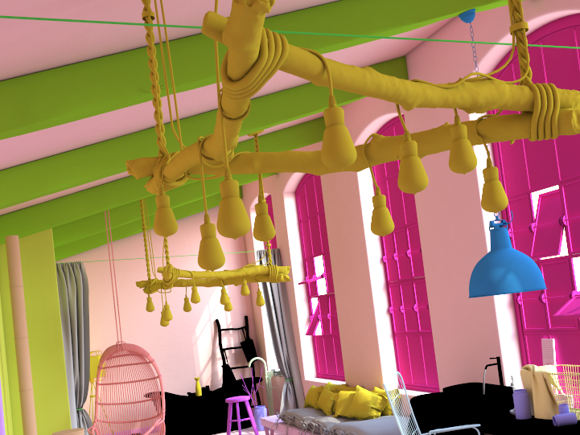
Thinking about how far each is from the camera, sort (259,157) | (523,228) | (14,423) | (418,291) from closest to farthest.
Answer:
(259,157) → (523,228) → (418,291) → (14,423)

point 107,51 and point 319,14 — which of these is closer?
point 107,51

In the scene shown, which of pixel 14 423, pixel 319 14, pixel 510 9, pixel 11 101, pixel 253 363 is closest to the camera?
pixel 510 9

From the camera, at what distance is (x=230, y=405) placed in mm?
10262

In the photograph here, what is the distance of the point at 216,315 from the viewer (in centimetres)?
1245

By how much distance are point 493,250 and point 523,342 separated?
1.55 m

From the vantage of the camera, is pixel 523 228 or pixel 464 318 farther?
pixel 464 318

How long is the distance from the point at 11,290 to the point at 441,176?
4.30 meters

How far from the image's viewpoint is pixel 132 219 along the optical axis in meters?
10.0

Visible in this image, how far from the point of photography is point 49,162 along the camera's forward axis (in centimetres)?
586

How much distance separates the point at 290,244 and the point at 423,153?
784 centimetres

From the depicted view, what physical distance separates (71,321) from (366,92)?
8466 mm

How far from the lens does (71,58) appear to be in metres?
3.94

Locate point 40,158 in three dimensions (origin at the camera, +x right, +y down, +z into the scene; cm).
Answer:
(-200, -47, 585)

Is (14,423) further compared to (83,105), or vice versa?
(14,423)

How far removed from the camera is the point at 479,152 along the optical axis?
20.3 feet

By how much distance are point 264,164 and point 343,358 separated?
248 inches

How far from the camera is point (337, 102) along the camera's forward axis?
6825 mm

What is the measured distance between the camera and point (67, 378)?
378 inches

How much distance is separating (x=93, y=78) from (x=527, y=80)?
241 centimetres

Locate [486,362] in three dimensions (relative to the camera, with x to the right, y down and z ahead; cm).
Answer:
(172, 127, 615)

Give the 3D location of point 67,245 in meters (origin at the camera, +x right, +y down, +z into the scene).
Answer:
(-3.58, 0.46, 11.65)

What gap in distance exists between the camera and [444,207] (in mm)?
6645
